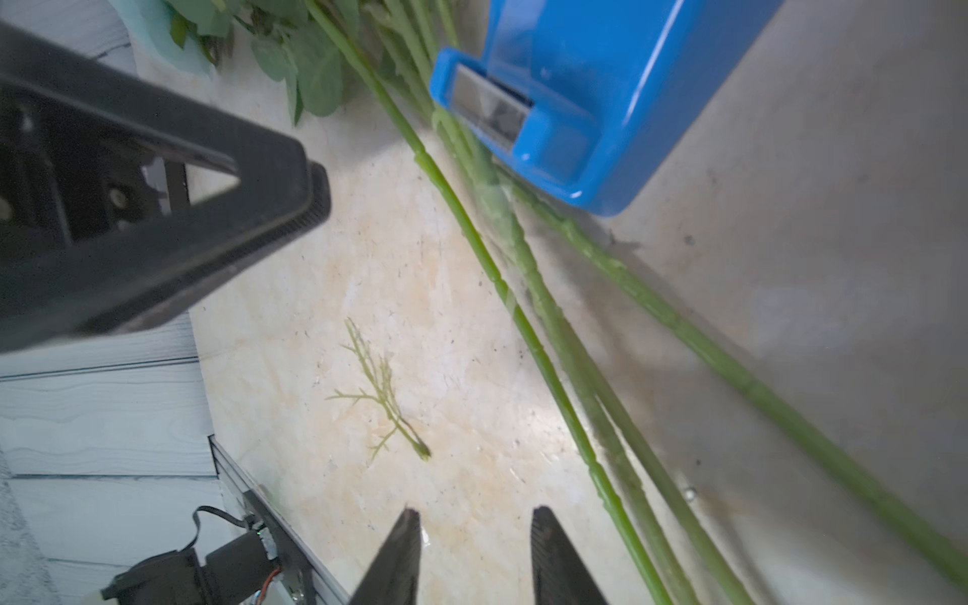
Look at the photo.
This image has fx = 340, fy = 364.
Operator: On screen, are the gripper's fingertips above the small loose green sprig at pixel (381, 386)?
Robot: No.
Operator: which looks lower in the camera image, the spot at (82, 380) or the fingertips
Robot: The fingertips are lower in the camera image.
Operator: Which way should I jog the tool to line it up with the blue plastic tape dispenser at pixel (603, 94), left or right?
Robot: Right!
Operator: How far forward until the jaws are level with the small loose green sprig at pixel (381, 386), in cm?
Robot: 10.2 centimetres along the approach axis.
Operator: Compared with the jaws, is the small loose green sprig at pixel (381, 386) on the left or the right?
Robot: I'm going with left.
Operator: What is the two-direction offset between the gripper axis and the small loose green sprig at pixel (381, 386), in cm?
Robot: The gripper should go 6.0 centimetres to the left and 4.2 centimetres down.
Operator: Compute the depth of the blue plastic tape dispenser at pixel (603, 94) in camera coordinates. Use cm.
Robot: Depth: 6.8 centimetres.
